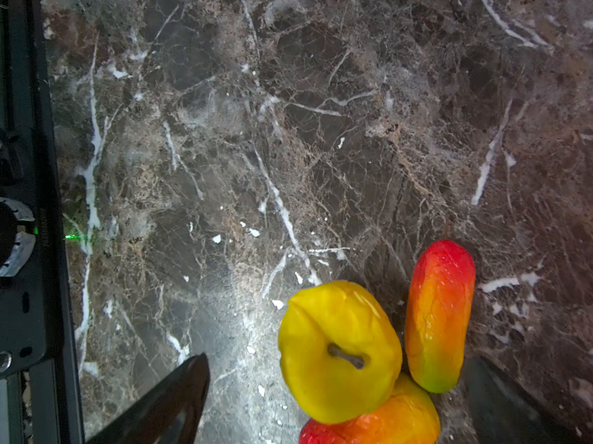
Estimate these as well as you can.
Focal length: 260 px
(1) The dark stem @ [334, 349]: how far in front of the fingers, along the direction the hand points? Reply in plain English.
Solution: 2.1 cm in the pointing direction.
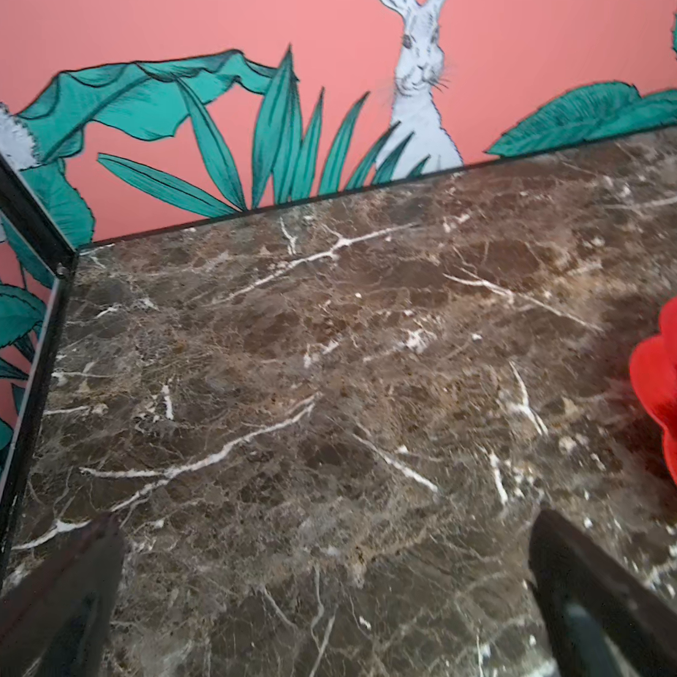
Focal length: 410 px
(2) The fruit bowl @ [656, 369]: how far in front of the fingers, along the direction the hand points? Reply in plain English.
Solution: 23.3 cm in the pointing direction.
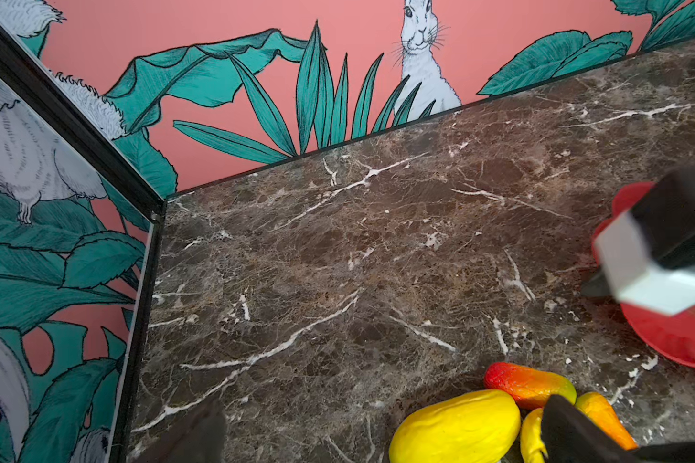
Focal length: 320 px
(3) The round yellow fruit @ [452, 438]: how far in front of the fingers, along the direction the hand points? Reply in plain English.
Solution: 11.2 cm in the pointing direction.
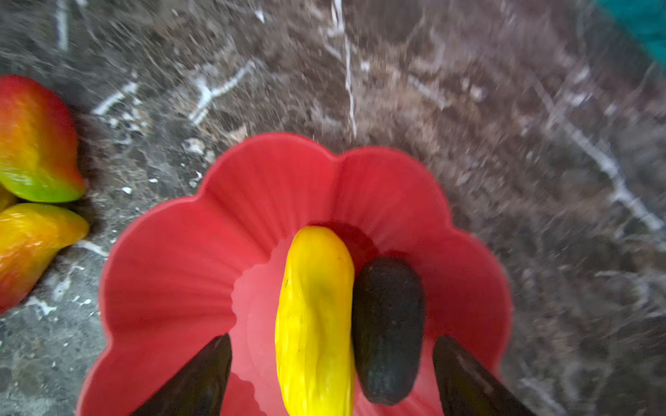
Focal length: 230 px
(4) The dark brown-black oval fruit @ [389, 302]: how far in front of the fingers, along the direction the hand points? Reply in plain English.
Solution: 4.6 cm in the pointing direction.
